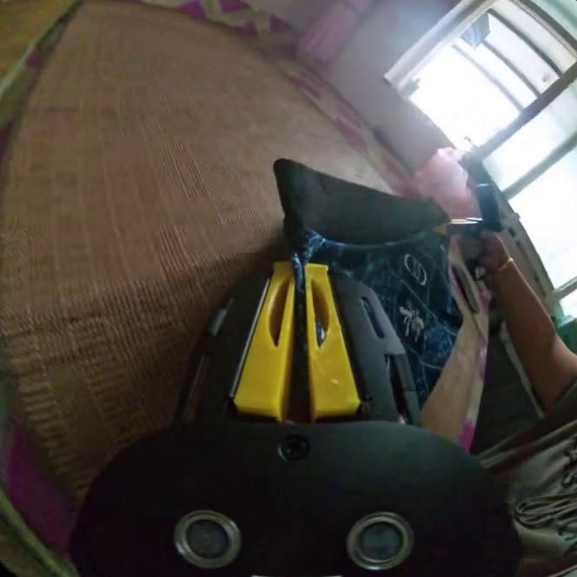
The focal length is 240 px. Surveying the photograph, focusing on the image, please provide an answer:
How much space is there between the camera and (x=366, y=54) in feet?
4.044

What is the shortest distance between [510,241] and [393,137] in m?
1.132

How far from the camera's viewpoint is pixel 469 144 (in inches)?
49.51

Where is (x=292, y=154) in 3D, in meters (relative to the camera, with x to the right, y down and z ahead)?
(0.007, -0.327, 0.541)

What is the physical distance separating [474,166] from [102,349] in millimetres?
1985

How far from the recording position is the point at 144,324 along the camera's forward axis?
0.695 ft

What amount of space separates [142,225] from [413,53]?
6.826ft

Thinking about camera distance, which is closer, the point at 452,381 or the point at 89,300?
the point at 89,300

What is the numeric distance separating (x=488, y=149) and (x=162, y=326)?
2.039m

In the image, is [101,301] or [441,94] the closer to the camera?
[101,301]

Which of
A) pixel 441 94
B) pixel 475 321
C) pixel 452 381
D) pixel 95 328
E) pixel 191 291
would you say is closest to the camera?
pixel 95 328

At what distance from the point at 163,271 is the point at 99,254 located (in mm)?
72

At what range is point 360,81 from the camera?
4.490ft

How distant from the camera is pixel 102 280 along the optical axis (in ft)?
0.660

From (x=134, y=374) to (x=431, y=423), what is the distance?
463mm

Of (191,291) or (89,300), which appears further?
(191,291)

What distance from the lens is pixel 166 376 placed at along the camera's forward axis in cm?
20.3

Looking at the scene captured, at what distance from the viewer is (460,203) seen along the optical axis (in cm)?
104.4

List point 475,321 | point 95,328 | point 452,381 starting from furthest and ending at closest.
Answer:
point 475,321 > point 452,381 > point 95,328

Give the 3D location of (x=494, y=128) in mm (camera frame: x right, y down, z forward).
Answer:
(1446, -1090, 1089)

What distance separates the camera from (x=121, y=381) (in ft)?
0.582

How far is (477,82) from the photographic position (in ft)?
3.249

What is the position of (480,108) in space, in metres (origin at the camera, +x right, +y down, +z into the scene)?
(1.362, -1.242, 1.079)
